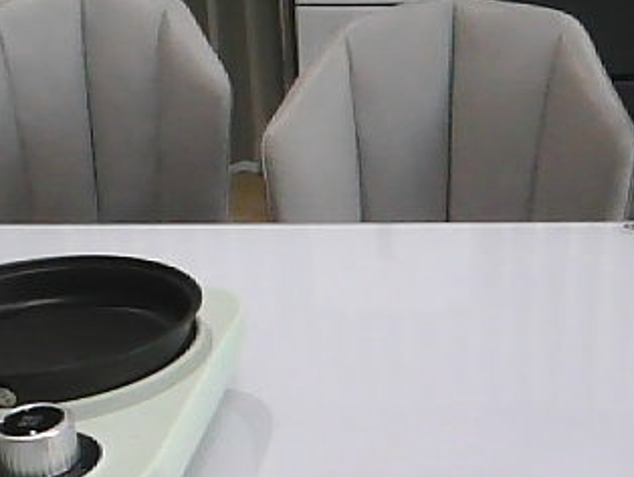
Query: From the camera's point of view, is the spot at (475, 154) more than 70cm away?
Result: Yep.
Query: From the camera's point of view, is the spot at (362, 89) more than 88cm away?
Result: Yep.
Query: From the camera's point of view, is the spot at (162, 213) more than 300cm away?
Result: Nope.
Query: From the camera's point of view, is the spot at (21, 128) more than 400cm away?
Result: Nope.
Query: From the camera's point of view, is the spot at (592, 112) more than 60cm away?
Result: Yep.
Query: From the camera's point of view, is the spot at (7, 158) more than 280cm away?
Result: Nope.
